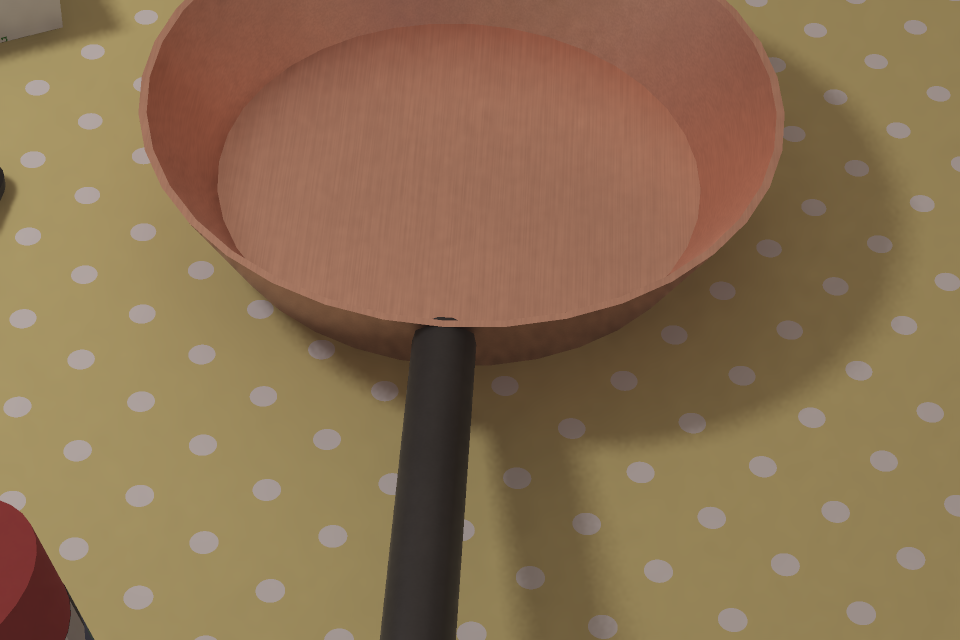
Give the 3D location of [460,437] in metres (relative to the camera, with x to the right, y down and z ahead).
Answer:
(-0.006, 0.037, 0.737)

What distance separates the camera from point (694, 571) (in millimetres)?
767

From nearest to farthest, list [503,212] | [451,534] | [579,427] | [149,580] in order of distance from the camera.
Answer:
[451,534], [149,580], [579,427], [503,212]

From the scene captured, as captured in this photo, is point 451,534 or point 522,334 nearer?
point 451,534

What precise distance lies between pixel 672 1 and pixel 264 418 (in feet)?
0.818

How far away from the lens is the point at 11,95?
921mm

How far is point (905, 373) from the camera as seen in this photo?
833mm

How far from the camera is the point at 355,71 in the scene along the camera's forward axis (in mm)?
932

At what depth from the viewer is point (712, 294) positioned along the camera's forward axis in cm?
85.7

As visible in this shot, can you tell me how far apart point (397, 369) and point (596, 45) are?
0.192 meters

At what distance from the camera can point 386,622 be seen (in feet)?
2.190

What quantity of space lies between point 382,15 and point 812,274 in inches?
8.40

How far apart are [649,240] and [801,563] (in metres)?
0.155

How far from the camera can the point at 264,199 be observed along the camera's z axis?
87.8 centimetres

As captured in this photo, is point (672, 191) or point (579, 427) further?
point (672, 191)

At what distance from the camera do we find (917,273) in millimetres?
869

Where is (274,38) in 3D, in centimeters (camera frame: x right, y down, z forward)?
(-8.2, -11.3, 92.6)
